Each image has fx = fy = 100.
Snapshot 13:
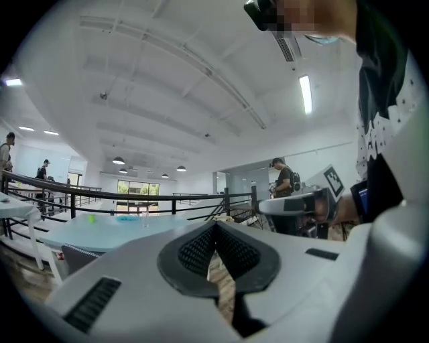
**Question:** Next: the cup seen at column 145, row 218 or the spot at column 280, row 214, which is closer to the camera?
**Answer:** I'd say the spot at column 280, row 214.

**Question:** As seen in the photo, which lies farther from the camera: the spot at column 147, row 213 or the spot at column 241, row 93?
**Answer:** The spot at column 241, row 93, it's more distant.

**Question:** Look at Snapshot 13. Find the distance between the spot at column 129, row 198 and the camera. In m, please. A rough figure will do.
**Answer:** 1.1 m from the camera.

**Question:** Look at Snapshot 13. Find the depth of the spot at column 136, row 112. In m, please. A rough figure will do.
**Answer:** Roughly 2.8 m.

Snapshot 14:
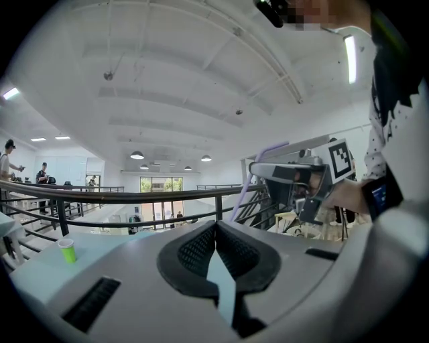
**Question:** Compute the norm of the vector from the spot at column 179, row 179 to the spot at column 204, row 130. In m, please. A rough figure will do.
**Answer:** The distance is about 3.5 m.

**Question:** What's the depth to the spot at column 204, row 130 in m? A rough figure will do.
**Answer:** Maybe 5.0 m.

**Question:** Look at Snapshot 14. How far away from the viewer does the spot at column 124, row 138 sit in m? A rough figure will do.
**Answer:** Roughly 4.1 m.

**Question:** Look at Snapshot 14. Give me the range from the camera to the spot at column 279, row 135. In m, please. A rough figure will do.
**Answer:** It's about 3.3 m away.

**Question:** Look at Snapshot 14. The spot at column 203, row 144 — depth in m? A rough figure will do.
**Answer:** It's 6.2 m away.

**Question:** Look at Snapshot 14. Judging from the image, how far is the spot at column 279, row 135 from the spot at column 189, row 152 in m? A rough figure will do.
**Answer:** Looks like 5.2 m.

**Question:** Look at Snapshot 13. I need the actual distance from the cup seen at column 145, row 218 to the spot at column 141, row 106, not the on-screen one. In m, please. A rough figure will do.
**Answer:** About 3.8 m apart.

